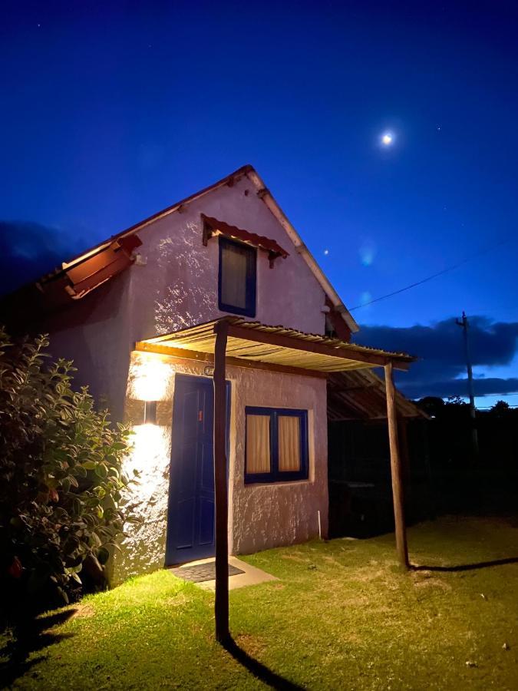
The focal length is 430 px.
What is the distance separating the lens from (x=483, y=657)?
414 centimetres

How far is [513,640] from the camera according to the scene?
4.48 m

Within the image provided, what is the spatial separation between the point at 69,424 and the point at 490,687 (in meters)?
4.91

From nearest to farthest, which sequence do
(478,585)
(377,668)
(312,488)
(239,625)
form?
1. (377,668)
2. (239,625)
3. (478,585)
4. (312,488)

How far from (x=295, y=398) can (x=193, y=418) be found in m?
2.35

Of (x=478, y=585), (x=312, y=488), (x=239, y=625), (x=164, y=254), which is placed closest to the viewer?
(x=239, y=625)

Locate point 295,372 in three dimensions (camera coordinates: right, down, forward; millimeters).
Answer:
(710, 536, 8508)

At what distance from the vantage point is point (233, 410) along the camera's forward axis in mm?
7633

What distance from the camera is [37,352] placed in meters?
5.04

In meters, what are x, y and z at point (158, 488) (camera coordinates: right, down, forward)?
(-1.51, 2.15, 6.49)

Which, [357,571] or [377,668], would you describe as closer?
[377,668]

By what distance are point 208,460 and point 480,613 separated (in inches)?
169

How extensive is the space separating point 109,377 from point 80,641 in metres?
3.42

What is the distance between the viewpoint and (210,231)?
316 inches

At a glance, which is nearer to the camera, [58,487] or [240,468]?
[58,487]

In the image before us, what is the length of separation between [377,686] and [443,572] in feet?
11.3

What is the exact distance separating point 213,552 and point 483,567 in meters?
4.31

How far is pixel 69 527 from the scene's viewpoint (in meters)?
4.76

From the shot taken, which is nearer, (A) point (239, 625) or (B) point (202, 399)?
(A) point (239, 625)

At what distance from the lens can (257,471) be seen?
315 inches

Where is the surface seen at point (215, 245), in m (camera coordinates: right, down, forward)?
(-0.83, -1.89, 8.18)

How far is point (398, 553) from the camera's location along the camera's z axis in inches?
265

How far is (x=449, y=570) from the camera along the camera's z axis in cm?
668
